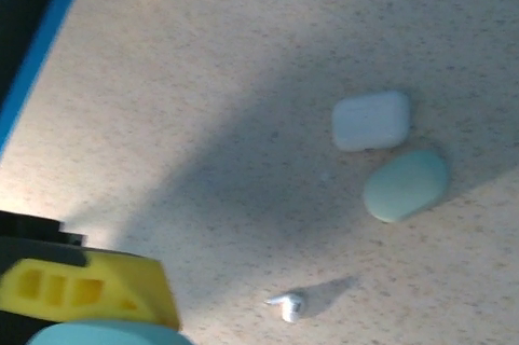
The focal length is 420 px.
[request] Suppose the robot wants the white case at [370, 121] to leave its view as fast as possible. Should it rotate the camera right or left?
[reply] Left
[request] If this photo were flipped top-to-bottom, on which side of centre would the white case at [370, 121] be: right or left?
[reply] Right
